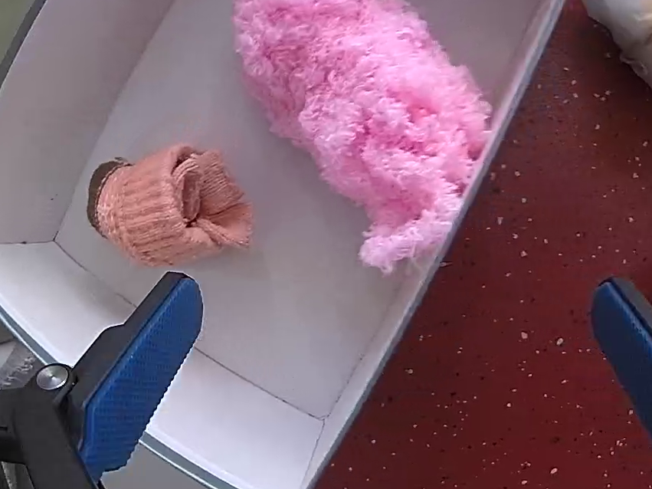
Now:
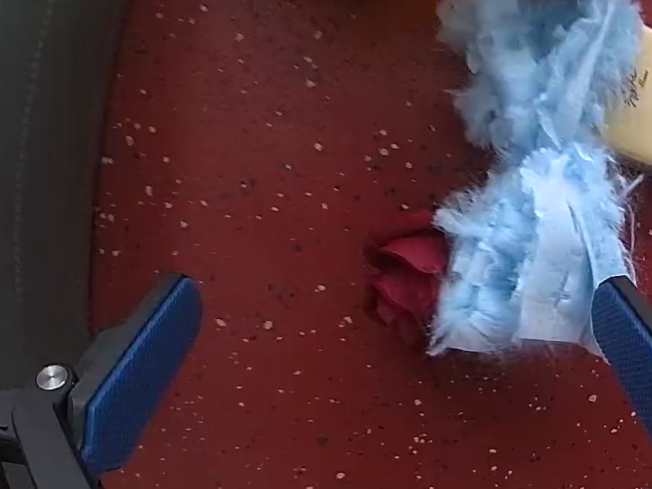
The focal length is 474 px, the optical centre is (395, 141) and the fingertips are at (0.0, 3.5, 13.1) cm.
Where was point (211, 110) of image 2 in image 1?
[567, 173]
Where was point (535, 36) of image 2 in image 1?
out of view
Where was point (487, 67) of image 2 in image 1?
out of view
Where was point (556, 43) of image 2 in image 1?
out of view
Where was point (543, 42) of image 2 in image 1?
out of view
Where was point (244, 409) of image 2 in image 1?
[508, 409]
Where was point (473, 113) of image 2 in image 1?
out of view
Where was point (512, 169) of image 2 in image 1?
out of view
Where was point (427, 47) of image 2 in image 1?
out of view
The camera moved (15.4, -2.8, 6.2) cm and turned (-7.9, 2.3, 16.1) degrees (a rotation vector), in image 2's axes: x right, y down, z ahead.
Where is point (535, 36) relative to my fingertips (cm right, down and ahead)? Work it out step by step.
In image 1: out of view, so can't triangulate
Depth by eye ≈ 14.7 cm
Right of the camera ≈ 4.6 cm
Down from the camera ≈ -3.4 cm
Offset = (right, down, depth) - fingertips = (4.6, -3.4, 14.7) - (0.0, 3.5, 13.1) = (4.6, -6.9, 1.6) cm
If I closed now, would that point be between the fingertips? no
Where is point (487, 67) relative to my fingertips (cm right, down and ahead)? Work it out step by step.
In image 1: out of view, so can't triangulate
Depth by eye ≈ 15.4 cm
Right of the camera = (x - centre x) · depth / focal length = (487 - 395) · 15.4 / 474 = 3.0 cm
Down from the camera = (y - centre y) · depth / focal length = (67 - 141) · 15.4 / 474 = -2.4 cm
Offset = (right, down, depth) - fingertips = (3.0, -2.4, 15.4) - (0.0, 3.5, 13.1) = (3.0, -5.9, 2.3) cm
If I closed now, would that point be between the fingertips? no
